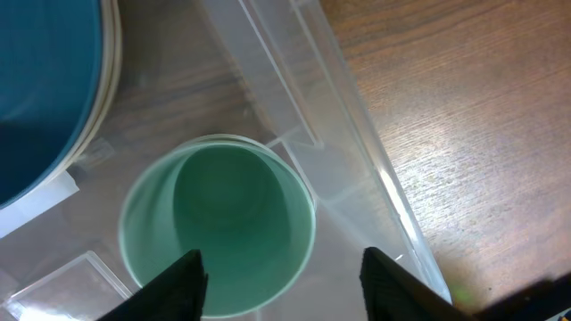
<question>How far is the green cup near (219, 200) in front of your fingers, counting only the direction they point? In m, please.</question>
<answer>0.113 meters.</answer>
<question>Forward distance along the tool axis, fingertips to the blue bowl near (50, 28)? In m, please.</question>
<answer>0.124 meters.</answer>
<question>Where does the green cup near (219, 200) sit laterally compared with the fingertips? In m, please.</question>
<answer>Left by 0.051 meters.</answer>
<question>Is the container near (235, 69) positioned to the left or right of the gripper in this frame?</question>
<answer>Left.</answer>
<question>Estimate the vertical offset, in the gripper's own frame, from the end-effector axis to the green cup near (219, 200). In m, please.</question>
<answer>Down by 0.051 meters.</answer>
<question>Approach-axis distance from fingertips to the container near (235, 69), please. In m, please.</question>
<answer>0.153 meters.</answer>
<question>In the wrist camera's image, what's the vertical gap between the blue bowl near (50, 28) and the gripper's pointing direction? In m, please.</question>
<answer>Up by 0.068 meters.</answer>
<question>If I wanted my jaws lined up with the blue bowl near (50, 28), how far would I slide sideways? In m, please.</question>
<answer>Left by 0.145 meters.</answer>
